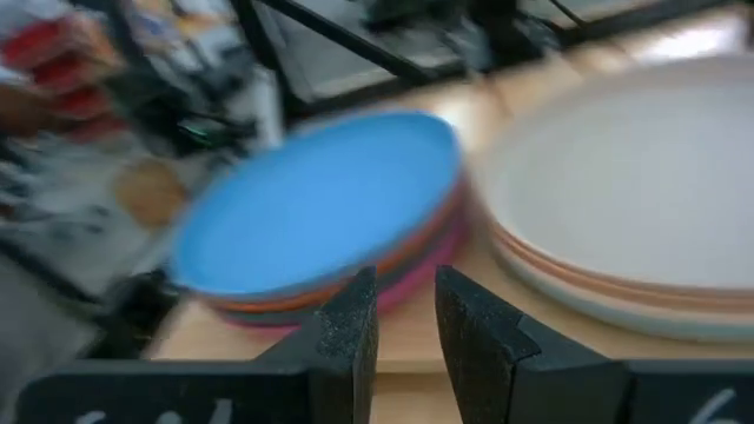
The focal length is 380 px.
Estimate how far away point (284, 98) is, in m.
0.628
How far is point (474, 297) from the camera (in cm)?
8.4
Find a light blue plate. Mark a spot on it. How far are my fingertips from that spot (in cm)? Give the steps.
Where the fingertips would meet: pixel (413, 279), depth: about 10.9 cm
Light blue plate: pixel (318, 205), depth: about 28.1 cm
Forward = object depth - fingertip depth = 28.1 - 10.9 = 17.2 cm
Right of the fingertips: about -5.3 cm
Down from the fingertips: about -2.5 cm
Straight-line distance = sqrt(forward^2 + right^2 + down^2) = sqrt(17.2^2 + (-5.3)^2 + (-2.5)^2) = 18.2 cm
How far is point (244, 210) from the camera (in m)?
0.290
